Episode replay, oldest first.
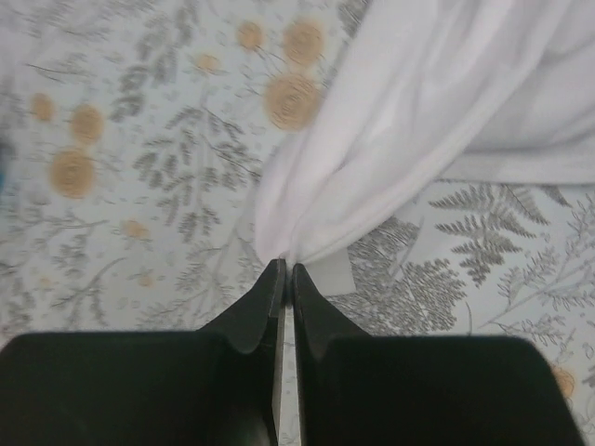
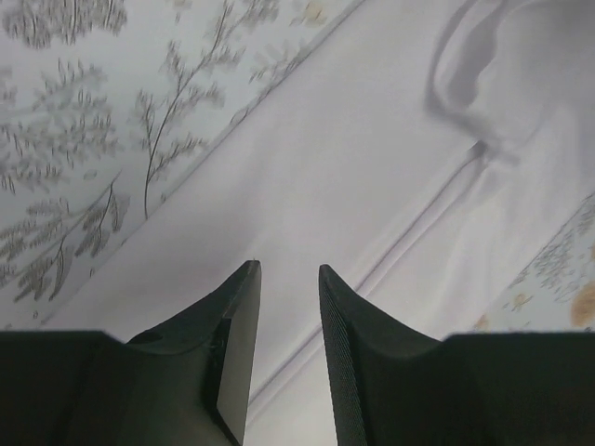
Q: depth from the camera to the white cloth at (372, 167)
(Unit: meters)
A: 0.214
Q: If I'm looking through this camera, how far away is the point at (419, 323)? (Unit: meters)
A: 0.260
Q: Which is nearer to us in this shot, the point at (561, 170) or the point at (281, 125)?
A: point at (281, 125)
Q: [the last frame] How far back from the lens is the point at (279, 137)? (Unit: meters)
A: 0.192
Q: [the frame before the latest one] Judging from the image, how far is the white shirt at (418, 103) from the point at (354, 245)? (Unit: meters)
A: 0.108
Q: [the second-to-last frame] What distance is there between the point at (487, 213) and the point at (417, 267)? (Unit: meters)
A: 0.061
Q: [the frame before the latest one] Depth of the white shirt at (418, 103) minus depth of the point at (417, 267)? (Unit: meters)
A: -0.060
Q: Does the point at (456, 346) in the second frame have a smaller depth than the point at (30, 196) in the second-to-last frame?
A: yes
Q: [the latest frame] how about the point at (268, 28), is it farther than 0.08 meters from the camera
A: yes
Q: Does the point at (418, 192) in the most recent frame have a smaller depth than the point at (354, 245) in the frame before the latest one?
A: yes
